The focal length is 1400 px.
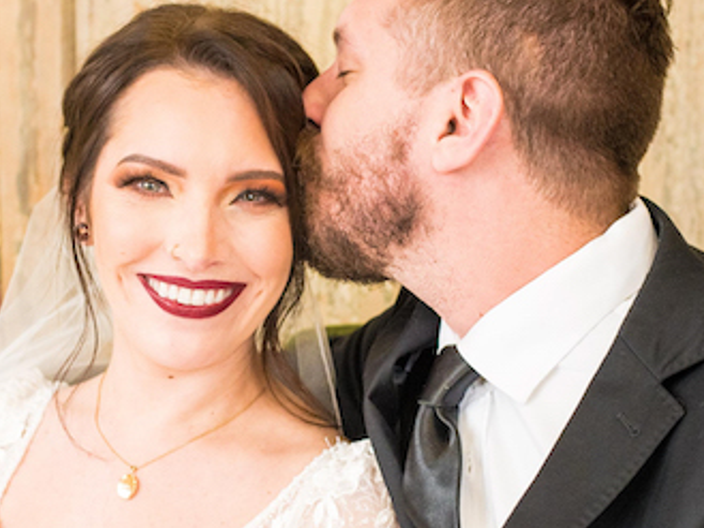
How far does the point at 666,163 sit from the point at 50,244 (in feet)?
4.16

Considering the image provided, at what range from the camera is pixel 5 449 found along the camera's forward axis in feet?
6.27

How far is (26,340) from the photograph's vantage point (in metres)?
2.07

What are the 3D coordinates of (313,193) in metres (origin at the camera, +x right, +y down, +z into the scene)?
(-0.05, -0.09, 1.78)

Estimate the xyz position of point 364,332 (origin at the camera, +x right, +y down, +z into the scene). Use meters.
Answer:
(0.02, 0.10, 2.09)

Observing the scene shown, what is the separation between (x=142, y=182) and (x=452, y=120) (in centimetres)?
40

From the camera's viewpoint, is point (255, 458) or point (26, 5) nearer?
point (255, 458)

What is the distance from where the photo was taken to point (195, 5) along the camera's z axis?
191cm

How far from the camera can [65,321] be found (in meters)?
2.09

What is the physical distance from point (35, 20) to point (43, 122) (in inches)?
7.5

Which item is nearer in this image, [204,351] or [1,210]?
[204,351]

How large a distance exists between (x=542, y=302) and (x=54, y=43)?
1326 millimetres

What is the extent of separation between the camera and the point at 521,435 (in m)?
1.66

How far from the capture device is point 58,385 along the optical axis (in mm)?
2034

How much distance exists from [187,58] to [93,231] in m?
0.26

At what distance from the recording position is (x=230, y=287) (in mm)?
1798

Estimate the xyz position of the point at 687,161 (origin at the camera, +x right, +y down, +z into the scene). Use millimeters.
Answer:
(637, -194, 2740)

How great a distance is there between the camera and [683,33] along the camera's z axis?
2717 mm

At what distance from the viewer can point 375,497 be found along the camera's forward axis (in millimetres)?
1731

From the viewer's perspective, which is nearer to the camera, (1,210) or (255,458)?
(255,458)

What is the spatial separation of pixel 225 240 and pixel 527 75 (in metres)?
0.42
